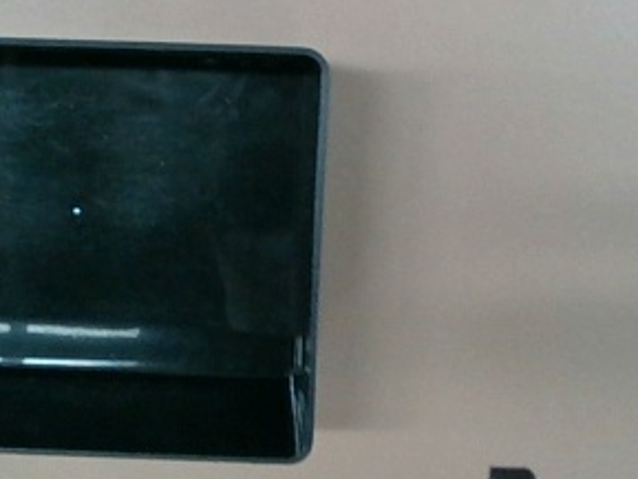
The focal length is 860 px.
In camera coordinates, the spot at pixel [612, 451] has a depth of 612 millimetres.
The segment joining the spot at pixel [612, 451] and the spot at pixel [201, 316] has a length of 302 millimetres.
The distance from the spot at pixel [594, 252] to the spot at pixel [449, 416] is 150 millimetres.
The z-distance from the camera to the spot at pixel [594, 252] is 578 millimetres.
From where the picture was taken, the spot at pixel [201, 316] is about 578 millimetres away.
The range from the camera to the spot at pixel [610, 93] is 553 millimetres.
The spot at pixel [168, 387] has a depth from the camera of 572 millimetres.
The photo places the spot at pixel [449, 416] at a depth of 603 millimetres.
